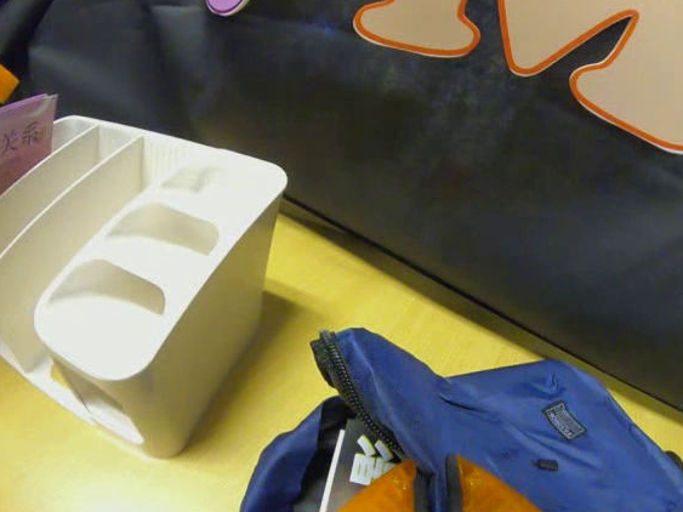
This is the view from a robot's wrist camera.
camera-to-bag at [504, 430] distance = 314 mm
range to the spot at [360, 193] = 493 mm
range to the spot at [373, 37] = 350 mm
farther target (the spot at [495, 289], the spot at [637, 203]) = the spot at [495, 289]
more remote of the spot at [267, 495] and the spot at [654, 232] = the spot at [654, 232]
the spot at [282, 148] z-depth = 497 mm
